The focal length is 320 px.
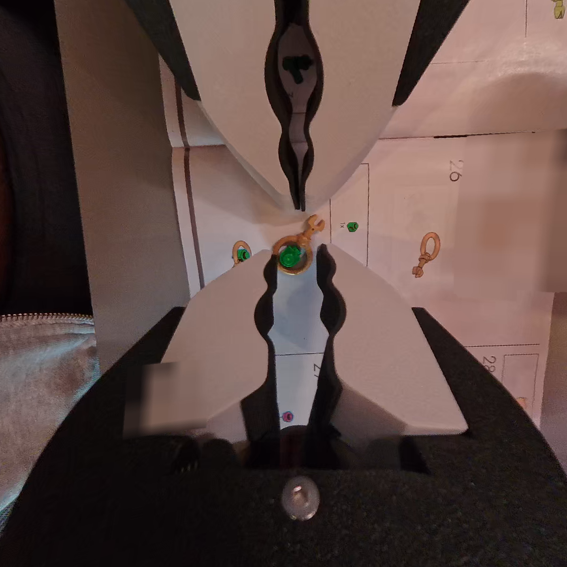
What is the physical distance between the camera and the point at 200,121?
14.0cm

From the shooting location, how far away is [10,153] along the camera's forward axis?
18.2cm

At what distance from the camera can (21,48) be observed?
0.197 metres

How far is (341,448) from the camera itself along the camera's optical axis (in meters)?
0.157

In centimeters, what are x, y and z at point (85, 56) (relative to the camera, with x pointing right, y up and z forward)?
(-8.4, 9.7, 13.9)

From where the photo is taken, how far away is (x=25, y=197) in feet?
0.620

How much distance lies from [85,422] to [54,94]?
220mm

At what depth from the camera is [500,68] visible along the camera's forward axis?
0.420 ft

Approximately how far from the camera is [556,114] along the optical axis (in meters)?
0.130

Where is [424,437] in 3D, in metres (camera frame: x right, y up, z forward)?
(0.028, -0.030, 0.061)

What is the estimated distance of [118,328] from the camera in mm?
164

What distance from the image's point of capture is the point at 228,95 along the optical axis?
94 mm

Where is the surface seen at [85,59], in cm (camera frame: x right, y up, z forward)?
(-8.4, 9.6, 13.9)

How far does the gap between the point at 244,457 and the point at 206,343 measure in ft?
0.350
